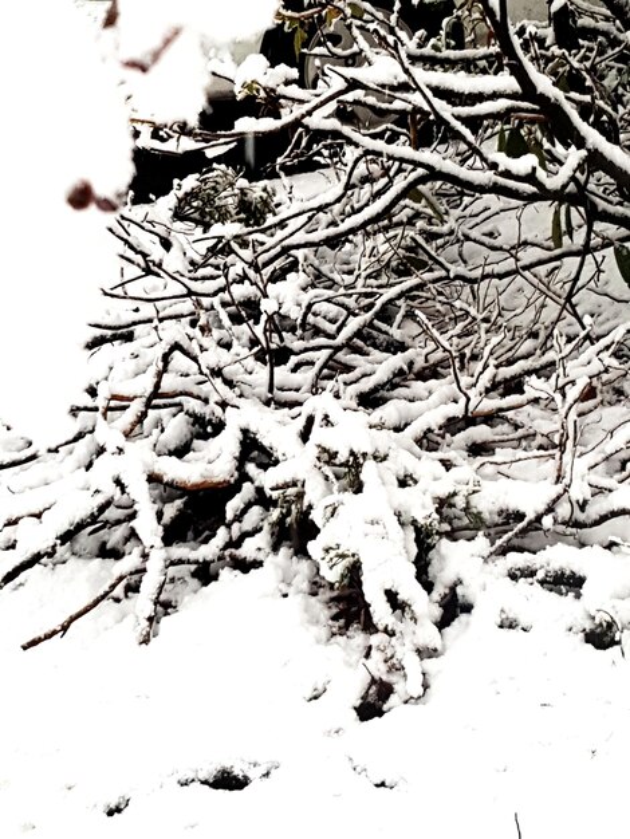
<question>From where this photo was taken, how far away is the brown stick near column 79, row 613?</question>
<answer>2.95 m</answer>
